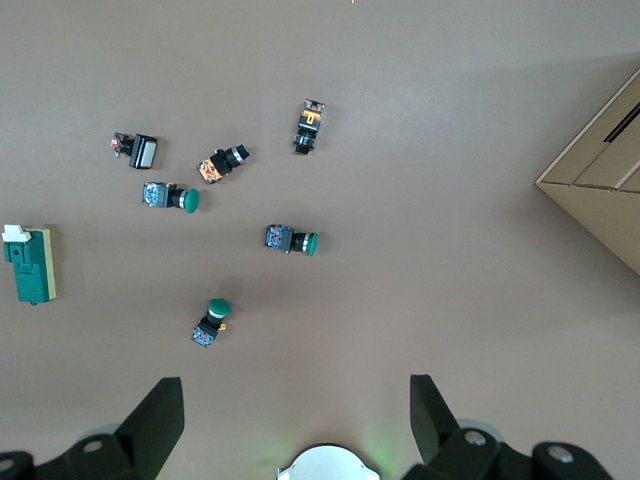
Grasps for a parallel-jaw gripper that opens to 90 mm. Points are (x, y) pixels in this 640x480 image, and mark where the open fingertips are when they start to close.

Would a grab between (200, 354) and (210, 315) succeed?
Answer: No

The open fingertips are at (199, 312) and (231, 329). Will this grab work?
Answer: Yes

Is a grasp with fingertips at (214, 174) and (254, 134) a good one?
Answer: No

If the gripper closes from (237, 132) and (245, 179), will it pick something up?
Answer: Yes

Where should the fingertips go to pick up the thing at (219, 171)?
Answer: [[214, 146], [237, 176]]

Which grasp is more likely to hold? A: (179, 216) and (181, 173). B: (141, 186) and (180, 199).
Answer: A

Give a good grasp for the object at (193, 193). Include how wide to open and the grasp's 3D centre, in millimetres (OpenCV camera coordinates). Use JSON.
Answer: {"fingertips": [[173, 213], [175, 177]], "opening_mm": 57, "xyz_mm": [-234, -73, 610]}

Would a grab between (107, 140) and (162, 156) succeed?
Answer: Yes

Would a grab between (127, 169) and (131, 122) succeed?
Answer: Yes

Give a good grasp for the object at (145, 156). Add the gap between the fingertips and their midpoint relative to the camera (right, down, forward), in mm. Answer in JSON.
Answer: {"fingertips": [[136, 173], [137, 128]], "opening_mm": 69, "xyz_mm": [-288, -140, 598]}

